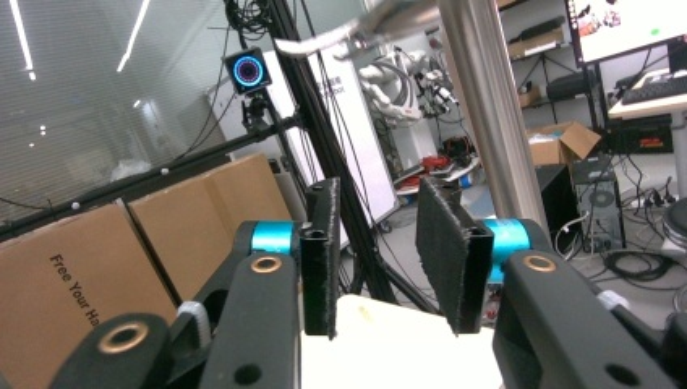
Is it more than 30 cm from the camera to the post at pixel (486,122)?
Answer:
No
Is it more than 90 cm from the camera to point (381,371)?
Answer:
No
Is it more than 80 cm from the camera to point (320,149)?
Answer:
Yes
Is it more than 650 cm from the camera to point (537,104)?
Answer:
No
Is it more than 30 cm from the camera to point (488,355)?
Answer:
Yes
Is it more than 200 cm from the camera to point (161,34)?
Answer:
Yes
